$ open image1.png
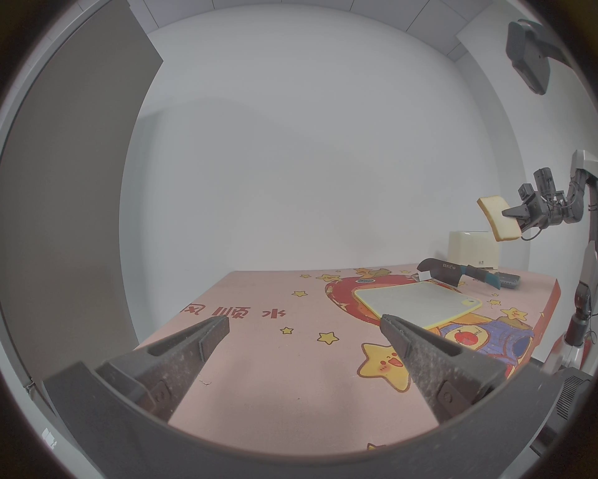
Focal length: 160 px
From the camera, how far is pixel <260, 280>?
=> approx. 0.484 m
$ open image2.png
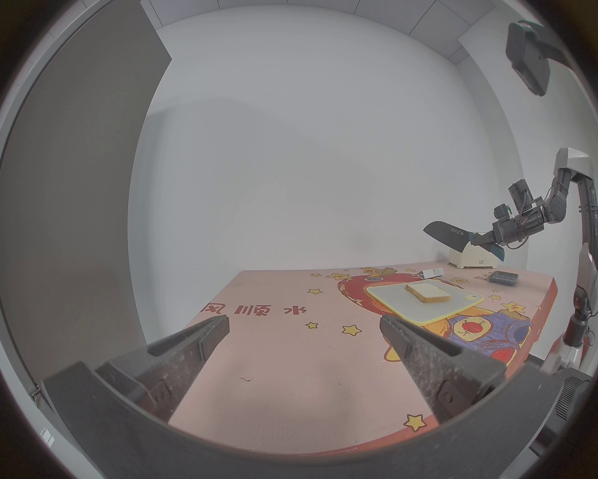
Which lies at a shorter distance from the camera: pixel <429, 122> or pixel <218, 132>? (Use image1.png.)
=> pixel <218, 132>
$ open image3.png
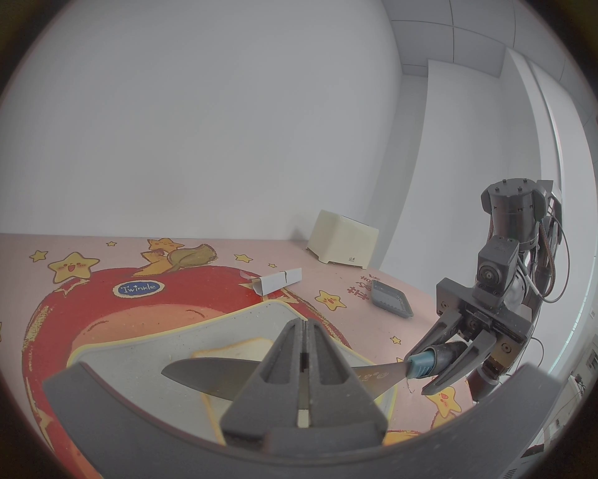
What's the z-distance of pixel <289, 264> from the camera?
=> approx. 0.400 m
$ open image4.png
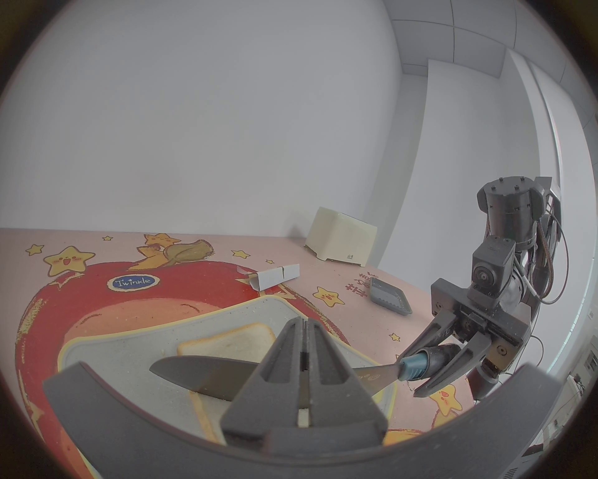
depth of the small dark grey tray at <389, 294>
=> approx. 0.383 m
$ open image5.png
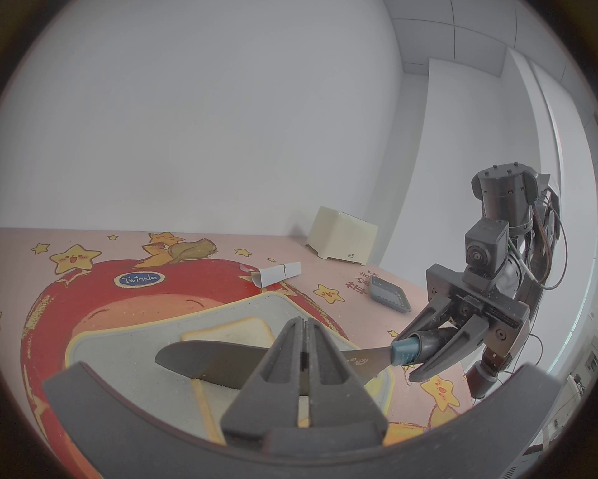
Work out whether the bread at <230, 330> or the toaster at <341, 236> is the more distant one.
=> the toaster
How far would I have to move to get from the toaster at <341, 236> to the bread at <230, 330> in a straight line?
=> approx. 0.429 m
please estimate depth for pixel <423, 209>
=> approx. 1.054 m
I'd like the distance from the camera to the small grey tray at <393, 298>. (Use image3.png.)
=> approx. 0.375 m
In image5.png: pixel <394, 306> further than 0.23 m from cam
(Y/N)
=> Y
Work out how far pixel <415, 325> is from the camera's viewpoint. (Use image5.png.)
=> approx. 0.113 m
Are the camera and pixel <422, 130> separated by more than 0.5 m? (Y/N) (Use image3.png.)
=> Y
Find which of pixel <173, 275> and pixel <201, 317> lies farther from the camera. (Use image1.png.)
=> pixel <173, 275>
